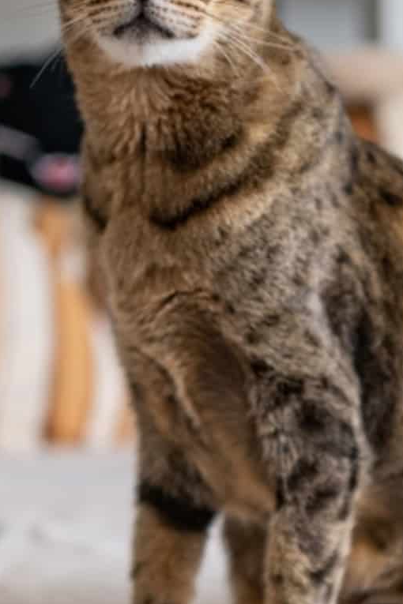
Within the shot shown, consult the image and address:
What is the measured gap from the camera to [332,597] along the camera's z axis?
113 centimetres

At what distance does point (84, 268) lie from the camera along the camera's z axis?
260cm

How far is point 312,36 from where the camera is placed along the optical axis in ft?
12.7

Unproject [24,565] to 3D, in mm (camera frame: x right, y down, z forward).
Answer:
(-214, 321, 1624)

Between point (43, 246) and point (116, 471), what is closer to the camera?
point (116, 471)

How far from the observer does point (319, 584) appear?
112 cm

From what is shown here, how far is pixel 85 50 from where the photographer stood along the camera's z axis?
117 cm

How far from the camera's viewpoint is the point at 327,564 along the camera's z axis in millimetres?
1119

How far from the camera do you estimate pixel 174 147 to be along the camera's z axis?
115 cm

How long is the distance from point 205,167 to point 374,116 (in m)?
1.81

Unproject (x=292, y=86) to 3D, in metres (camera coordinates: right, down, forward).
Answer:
(0.08, -0.19, 1.18)

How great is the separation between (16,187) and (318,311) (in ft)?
6.28

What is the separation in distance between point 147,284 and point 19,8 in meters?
2.97

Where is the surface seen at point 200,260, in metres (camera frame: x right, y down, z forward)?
(0.00, -0.03, 1.13)

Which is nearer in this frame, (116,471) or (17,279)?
(116,471)

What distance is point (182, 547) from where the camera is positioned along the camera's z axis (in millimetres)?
1254

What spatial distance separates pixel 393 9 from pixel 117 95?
8.49ft

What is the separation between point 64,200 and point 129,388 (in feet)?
5.46

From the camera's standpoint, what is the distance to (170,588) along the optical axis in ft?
4.07

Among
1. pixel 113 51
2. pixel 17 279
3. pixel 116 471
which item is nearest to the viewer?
pixel 113 51

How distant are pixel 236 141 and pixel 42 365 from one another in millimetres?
1297

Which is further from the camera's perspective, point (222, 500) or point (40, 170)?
point (40, 170)

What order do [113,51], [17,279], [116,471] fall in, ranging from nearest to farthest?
[113,51] < [116,471] < [17,279]
